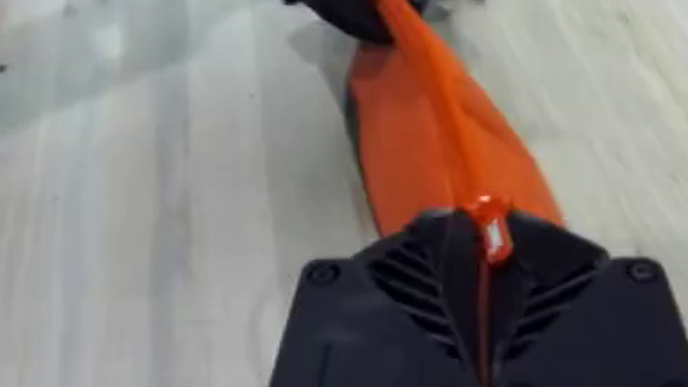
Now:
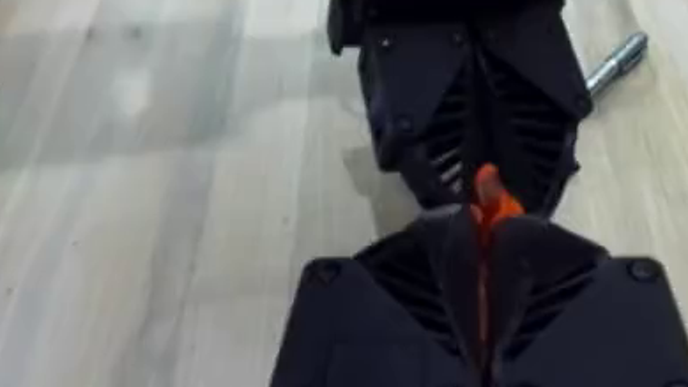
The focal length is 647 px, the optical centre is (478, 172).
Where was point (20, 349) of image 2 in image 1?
[73, 233]
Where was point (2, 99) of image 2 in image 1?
[13, 75]
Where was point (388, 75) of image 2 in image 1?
out of view
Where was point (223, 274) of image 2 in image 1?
[211, 146]
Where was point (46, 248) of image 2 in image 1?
[74, 165]
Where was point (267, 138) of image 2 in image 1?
[224, 43]
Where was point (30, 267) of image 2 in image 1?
[66, 180]
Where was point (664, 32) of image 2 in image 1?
out of view
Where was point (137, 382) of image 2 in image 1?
[163, 232]
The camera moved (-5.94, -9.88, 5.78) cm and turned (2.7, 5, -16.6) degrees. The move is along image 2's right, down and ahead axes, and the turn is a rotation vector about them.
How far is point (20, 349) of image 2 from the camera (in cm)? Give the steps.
Match in image 1: (73, 233)
Lens distortion: small
Without the rotation = (73, 233) rotated by (-2.7, -5, 16.6) degrees = (-15, 134)
Parallax in y = 134 - 349 = -215 px
Pixels from centre = 134 - 172 = -38 px
Depth = (focal length * move down - pixels from centre * move ahead) / parallax = (647 * (-9.88) - (-38) * 5.78) / (-215) = (-6392.36 - (-219.64)) / (-215) = -6172.72 / (-215) = 28.7 cm
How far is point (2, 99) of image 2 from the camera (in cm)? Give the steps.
Match in image 1: (13, 75)
Lens distortion: small
Without the rotation = (13, 75) rotated by (-2.7, -5, 16.6) degrees = (-25, -44)
Parallax in y = -44 - 99 = -143 px
Pixels from centre = -44 - 172 = -216 px
Depth = (focal length * move down - pixels from centre * move ahead) / parallax = (647 * (-9.88) - (-216) * 5.78) / (-143) = (-6392.36 - (-1248.48)) / (-143) = -5143.88 / (-143) = 36.0 cm
